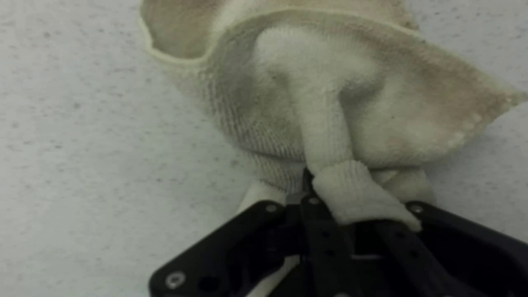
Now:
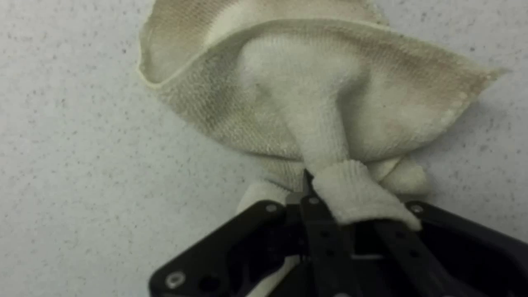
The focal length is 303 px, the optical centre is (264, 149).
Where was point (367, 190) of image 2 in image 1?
moved
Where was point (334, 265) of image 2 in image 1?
on the gripper
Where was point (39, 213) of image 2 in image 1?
out of view
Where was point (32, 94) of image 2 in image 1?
out of view
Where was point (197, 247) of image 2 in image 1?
on the gripper
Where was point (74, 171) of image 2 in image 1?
out of view
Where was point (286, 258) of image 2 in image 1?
on the gripper
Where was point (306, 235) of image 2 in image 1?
on the gripper
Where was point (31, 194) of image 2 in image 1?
out of view
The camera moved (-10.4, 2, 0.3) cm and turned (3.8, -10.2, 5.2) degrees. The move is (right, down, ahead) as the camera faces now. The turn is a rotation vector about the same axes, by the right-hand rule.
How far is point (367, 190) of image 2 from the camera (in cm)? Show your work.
Same point in image 1: it moved, so can't triangulate
Depth by eye: about 13.0 cm
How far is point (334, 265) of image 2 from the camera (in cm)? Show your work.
Same point in image 1: it moves with the camera, so can't triangulate
Depth by eye: about 8.3 cm
